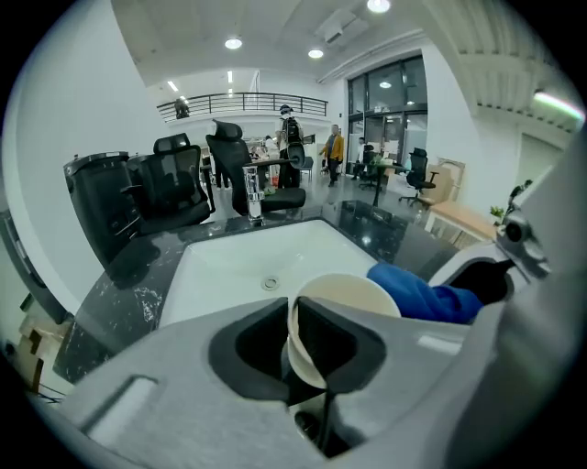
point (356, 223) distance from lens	42.4 cm.
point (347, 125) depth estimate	467.7 cm.
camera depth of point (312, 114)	484.6 cm.
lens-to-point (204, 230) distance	39.7 cm.
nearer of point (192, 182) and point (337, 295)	Point (337, 295).
